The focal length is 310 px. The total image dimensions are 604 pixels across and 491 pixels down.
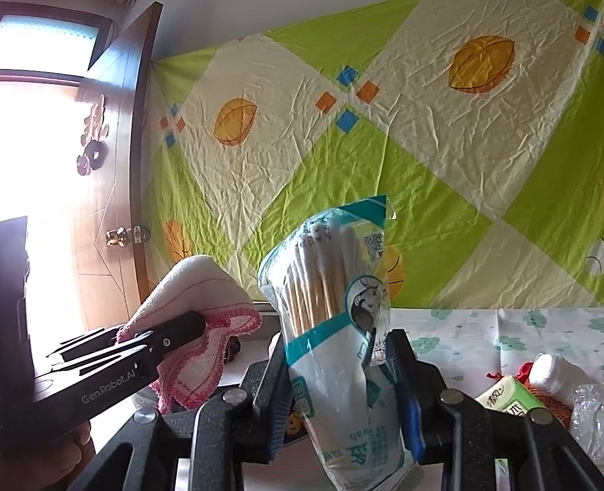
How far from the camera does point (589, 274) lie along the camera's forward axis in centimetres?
36.3

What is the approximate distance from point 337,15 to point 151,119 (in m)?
0.686

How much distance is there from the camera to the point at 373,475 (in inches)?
3.00

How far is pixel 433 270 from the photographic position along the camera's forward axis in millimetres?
520

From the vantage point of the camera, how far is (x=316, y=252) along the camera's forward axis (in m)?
0.104

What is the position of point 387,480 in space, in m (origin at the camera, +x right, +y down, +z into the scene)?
(0.027, 0.081, 0.081)

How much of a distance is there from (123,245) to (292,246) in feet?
3.265

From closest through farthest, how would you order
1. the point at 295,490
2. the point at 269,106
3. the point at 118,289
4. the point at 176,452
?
the point at 176,452 → the point at 295,490 → the point at 269,106 → the point at 118,289

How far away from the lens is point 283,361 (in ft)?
0.316

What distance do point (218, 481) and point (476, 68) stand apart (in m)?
0.615

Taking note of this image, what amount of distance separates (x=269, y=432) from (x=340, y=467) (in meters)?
0.030

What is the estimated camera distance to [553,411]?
149 millimetres

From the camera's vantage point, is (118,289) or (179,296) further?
(118,289)

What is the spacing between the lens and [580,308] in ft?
1.225

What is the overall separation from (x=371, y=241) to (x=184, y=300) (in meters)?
0.143

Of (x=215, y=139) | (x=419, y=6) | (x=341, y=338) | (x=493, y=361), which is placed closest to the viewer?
(x=341, y=338)

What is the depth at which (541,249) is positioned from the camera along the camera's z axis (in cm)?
42.0

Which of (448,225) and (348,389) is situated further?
(448,225)

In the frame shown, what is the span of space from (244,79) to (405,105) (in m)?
0.409

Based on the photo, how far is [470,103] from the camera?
437 millimetres

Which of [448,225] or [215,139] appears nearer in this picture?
[448,225]

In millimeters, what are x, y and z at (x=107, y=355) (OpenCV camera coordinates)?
(-106, 56, 133)

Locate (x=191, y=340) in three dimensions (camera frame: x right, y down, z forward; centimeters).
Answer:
(-7.3, 6.0, 18.5)
